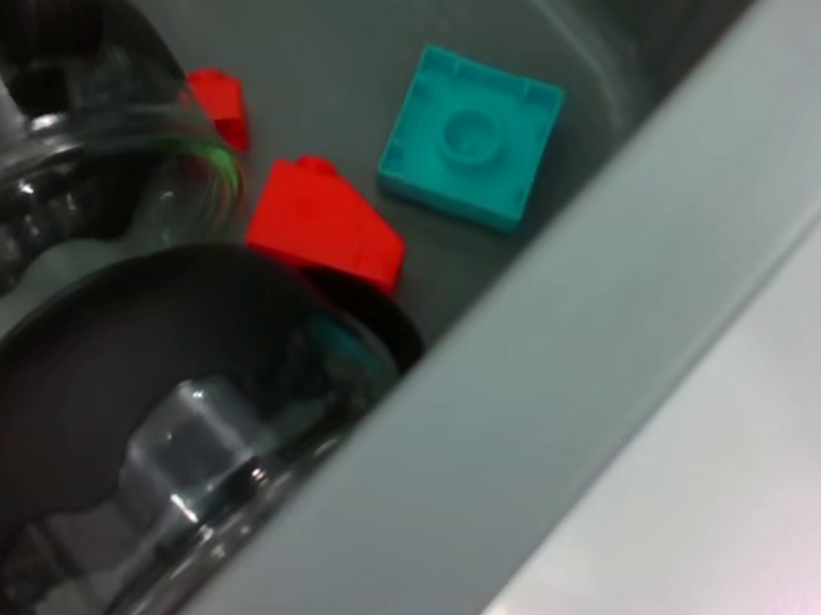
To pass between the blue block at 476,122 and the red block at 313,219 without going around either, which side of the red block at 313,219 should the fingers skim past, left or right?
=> right
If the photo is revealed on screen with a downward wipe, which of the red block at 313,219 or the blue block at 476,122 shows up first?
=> the blue block
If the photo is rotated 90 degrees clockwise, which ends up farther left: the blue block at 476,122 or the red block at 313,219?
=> the red block
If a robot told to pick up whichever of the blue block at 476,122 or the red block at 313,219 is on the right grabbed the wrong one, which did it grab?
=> the red block
